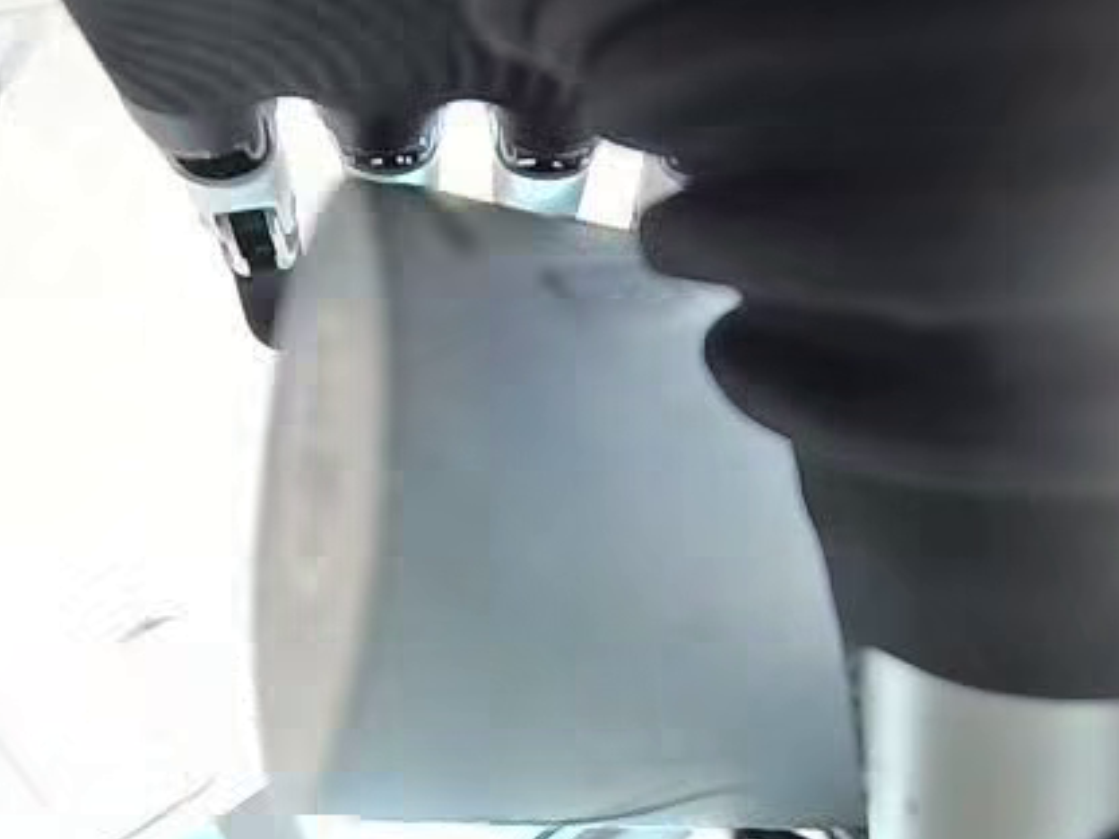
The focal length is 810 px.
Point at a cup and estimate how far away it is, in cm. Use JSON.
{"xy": [544, 563], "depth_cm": 8.5}
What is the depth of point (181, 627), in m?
0.852
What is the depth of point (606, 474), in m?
0.088
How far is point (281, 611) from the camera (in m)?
0.091
